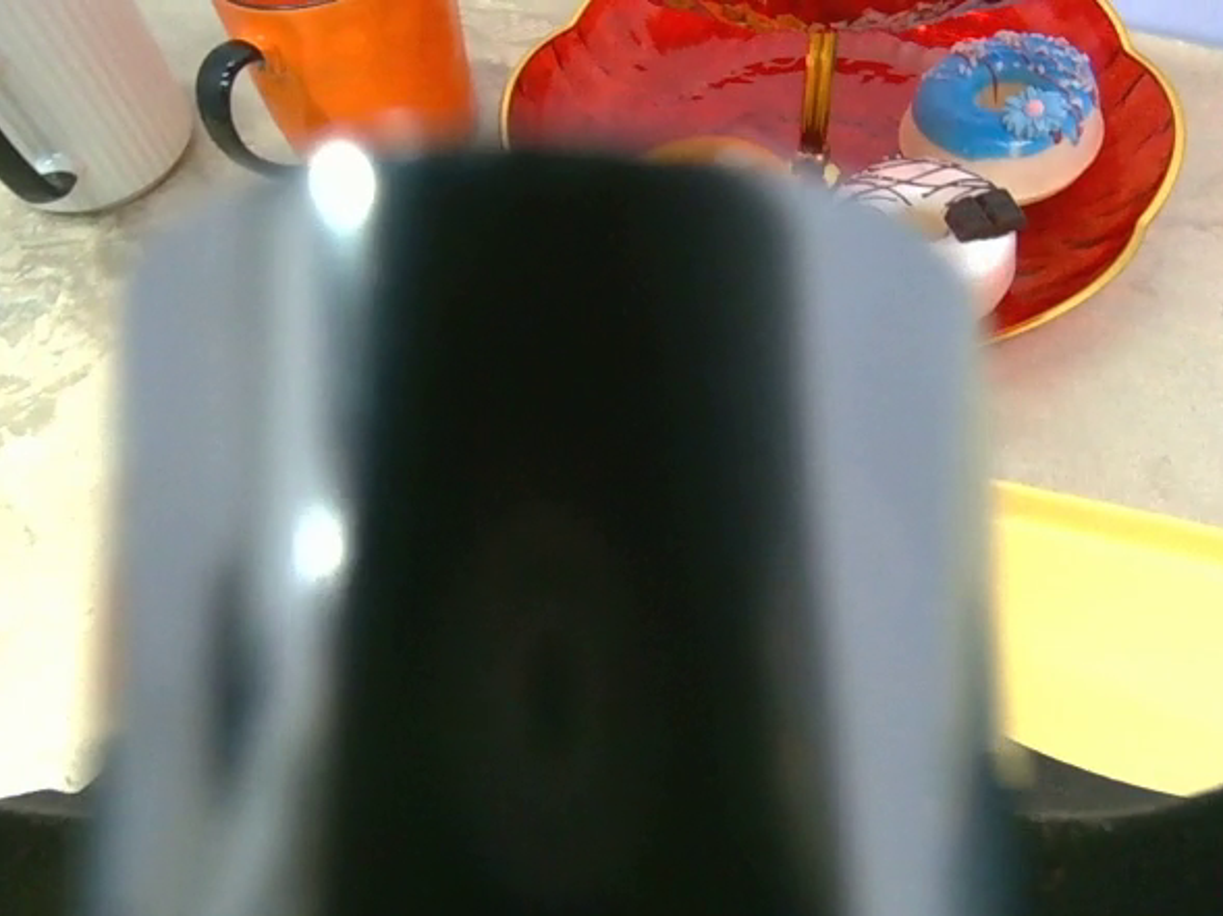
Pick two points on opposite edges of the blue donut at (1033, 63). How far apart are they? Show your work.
Real size ≈ 6.1 cm
Edge pixels: (916, 95), (1097, 95)
Size in the image = 1097 − 916 = 181 px
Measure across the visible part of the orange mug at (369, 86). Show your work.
Real size ≈ 10.6 cm
Edge pixels: (196, 86), (470, 86)
Size in the image = 470 − 196 = 274 px
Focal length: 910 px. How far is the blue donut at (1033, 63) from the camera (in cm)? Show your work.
Distance = focal length × real size ÷ size in the image = 910 × 6.1 ÷ 181 = 30.7 cm
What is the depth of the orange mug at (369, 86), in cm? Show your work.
Distance = focal length × real size ÷ size in the image = 910 × 10.6 ÷ 274 = 35.2 cm
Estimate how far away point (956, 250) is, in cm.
29.2
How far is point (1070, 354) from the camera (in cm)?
30.7
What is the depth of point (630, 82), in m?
0.36
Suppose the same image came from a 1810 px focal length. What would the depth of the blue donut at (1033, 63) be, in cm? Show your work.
Distance = focal length × real size ÷ size in the image = 1810 × 6.1 ÷ 181 = 61.0 cm
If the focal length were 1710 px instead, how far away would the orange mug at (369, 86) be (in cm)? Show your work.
Distance = focal length × real size ÷ size in the image = 1710 × 10.6 ÷ 274 = 66.2 cm
